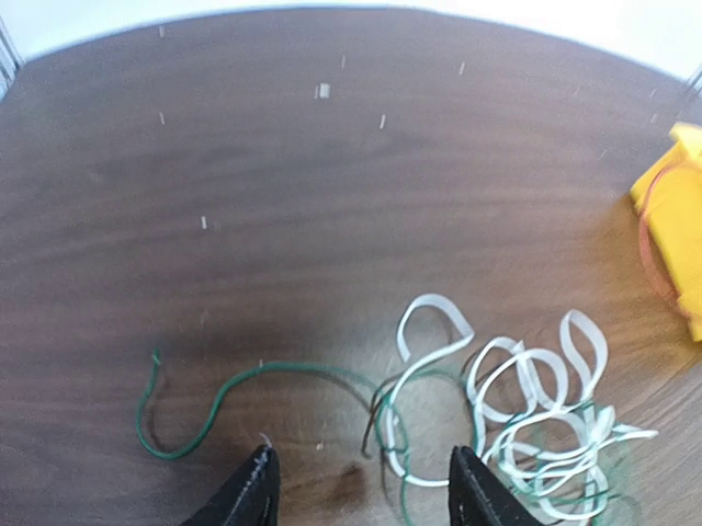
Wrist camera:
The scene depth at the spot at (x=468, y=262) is 213 millimeters.
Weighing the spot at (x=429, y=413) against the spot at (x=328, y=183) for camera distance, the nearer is the spot at (x=429, y=413).
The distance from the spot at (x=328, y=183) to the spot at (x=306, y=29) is 206 millimeters.
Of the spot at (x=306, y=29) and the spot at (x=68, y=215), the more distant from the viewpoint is the spot at (x=306, y=29).
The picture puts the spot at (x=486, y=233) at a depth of 224 millimeters.
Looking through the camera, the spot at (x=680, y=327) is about 213 millimeters away.
